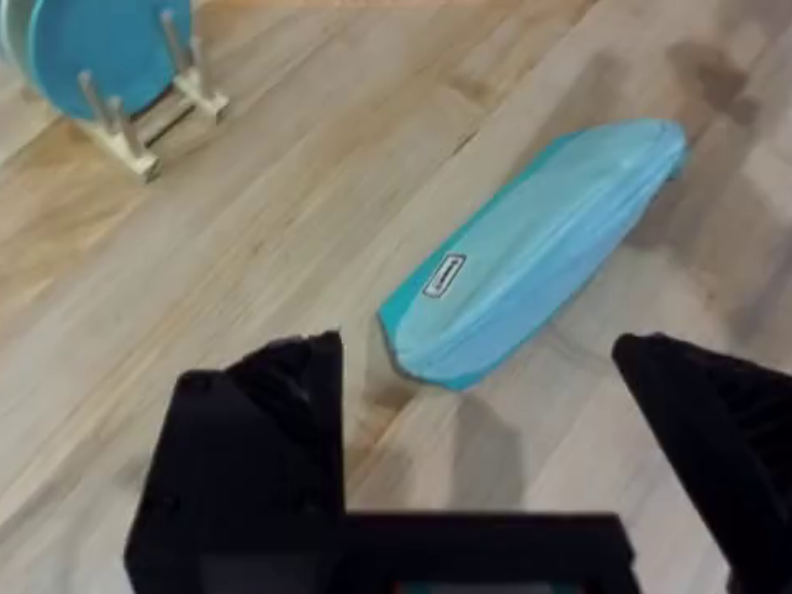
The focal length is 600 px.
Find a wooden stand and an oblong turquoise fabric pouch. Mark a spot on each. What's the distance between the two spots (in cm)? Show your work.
Wooden stand: at (129, 144), depth ~ 39.4 cm
Oblong turquoise fabric pouch: at (532, 249), depth ~ 33.9 cm
Difference in the image plane ~ 25.8 cm
Depth difference = 39.4 - 33.9 = 5.5 cm
Distance = sqrt(difference in the image plane**2 + depth difference**2) = sqrt(25.8**2 + 5.5**2) = 26.4 cm
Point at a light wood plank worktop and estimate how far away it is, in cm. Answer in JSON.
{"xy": [68, 314], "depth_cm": 38.8}
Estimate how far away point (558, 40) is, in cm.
49.3
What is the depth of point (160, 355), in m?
0.385
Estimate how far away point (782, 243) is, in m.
0.452
